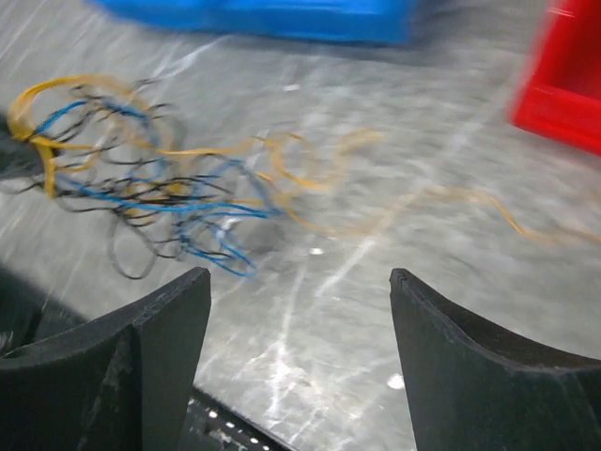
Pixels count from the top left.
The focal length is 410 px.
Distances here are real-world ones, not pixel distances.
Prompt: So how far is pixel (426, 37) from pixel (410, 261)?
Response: 17.4 centimeters

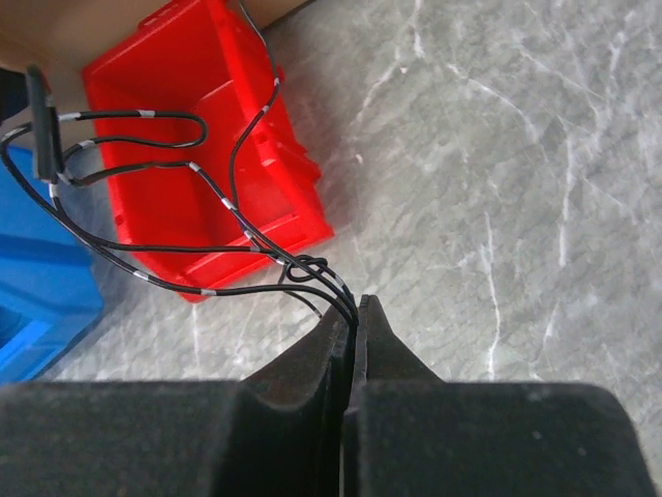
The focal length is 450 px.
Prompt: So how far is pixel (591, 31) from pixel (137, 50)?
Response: 30.7 centimeters

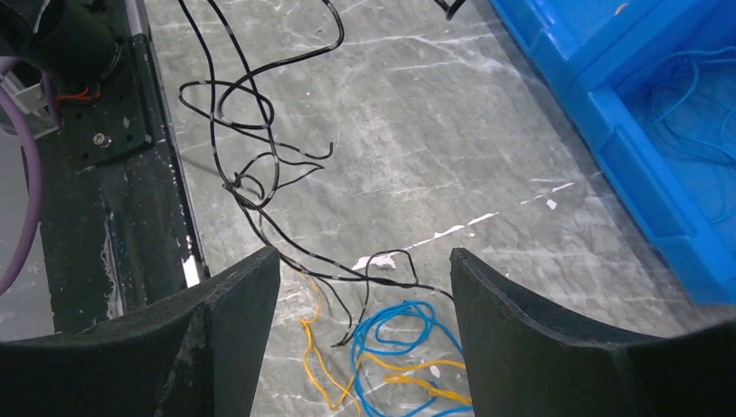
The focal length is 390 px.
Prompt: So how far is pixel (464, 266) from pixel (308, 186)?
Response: 20.1 centimeters

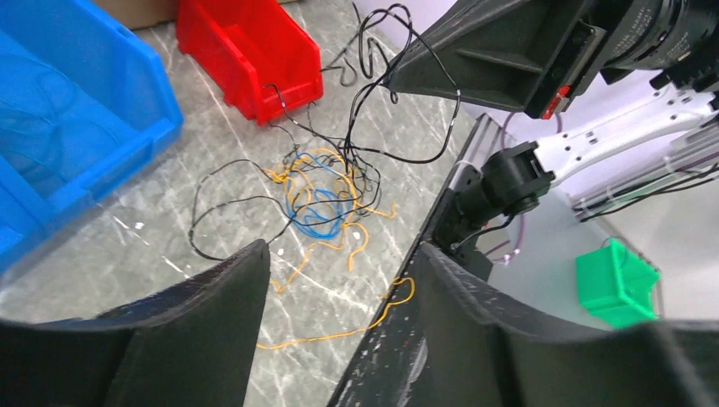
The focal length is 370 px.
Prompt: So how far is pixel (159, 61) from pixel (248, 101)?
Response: 13.4 centimeters

